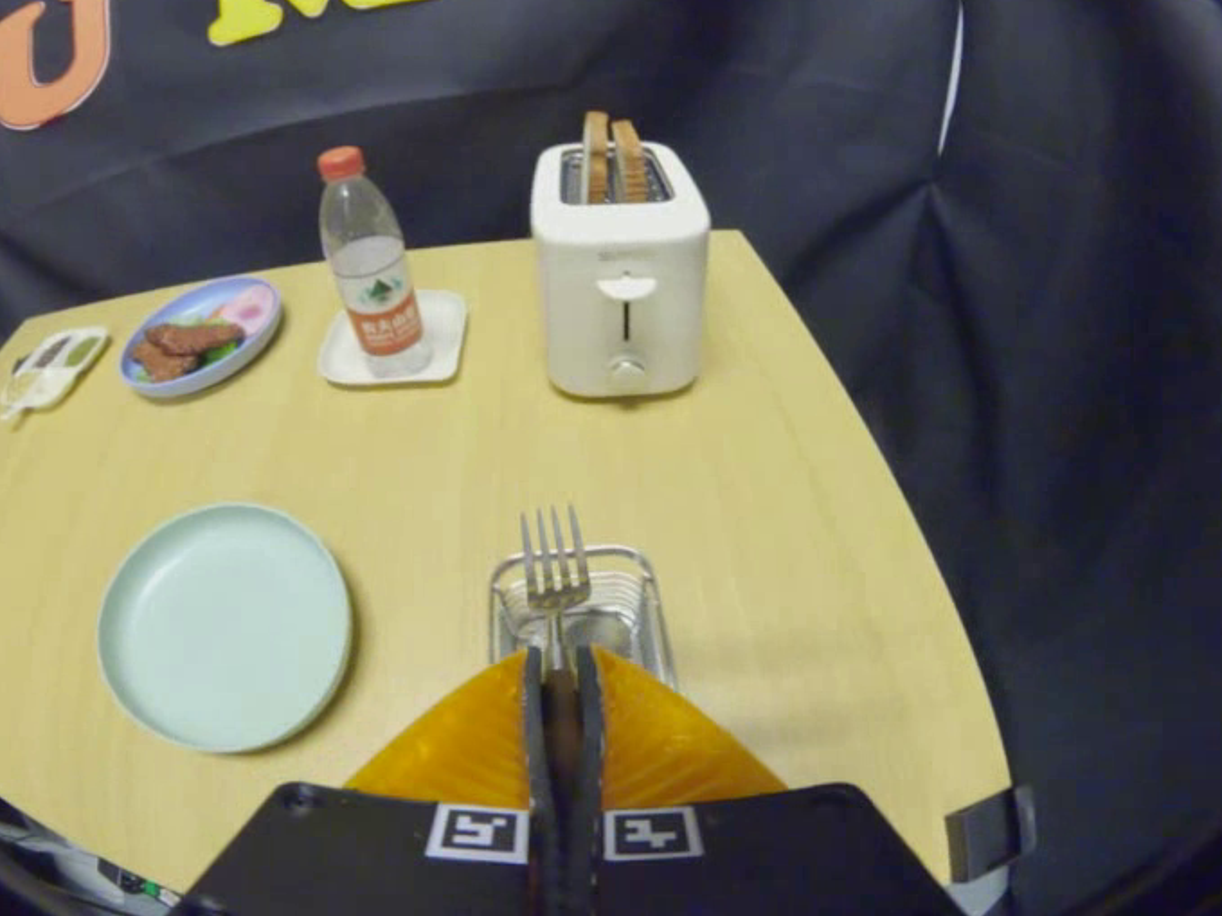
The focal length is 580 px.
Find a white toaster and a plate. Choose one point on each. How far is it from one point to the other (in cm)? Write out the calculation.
White toaster: at (618, 249), depth ≈ 35.0 cm
Plate: at (242, 303), depth ≈ 59.4 cm
Difference in the image plane ≈ 42.0 cm
Depth difference = 59.4 - 35.0 = 24.4 cm
Distance = sqrt(difference in the image plane^2 + depth difference^2) = sqrt(42.0^2 + 24.4^2) = 48.6 cm
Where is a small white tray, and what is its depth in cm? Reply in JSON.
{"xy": [346, 369], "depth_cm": 50.9}
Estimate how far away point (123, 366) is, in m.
0.499
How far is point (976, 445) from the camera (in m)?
0.691
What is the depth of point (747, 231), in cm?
78.9
